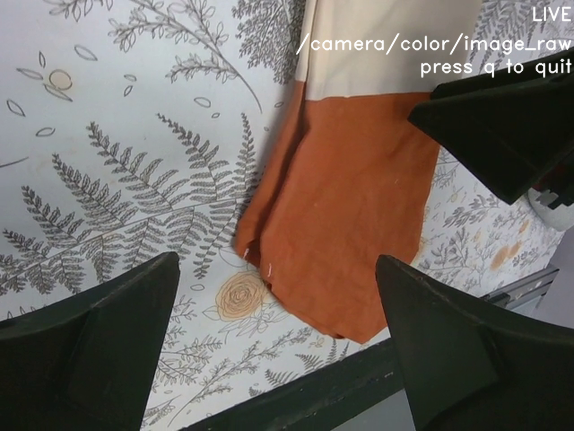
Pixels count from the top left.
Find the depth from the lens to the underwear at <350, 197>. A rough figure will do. 10 inches
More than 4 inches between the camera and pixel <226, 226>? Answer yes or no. yes
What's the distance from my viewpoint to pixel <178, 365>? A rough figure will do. 9 inches
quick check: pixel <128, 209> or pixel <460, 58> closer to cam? pixel <128, 209>
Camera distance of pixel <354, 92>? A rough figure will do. 8 inches
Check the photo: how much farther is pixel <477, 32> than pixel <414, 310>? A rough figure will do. 6 inches
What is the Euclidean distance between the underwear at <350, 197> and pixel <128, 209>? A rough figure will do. 6 inches
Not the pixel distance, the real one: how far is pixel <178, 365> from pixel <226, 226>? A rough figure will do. 4 inches
